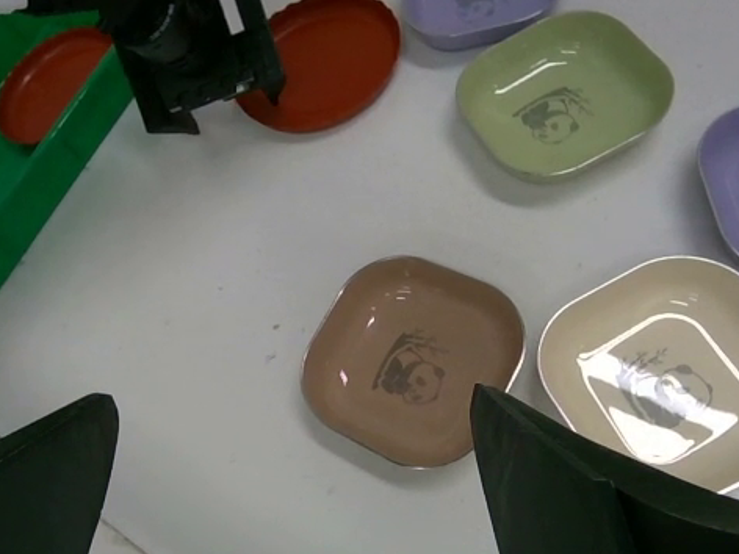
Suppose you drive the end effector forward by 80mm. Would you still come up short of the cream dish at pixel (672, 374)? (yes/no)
yes
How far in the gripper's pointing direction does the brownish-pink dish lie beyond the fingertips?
around 196mm
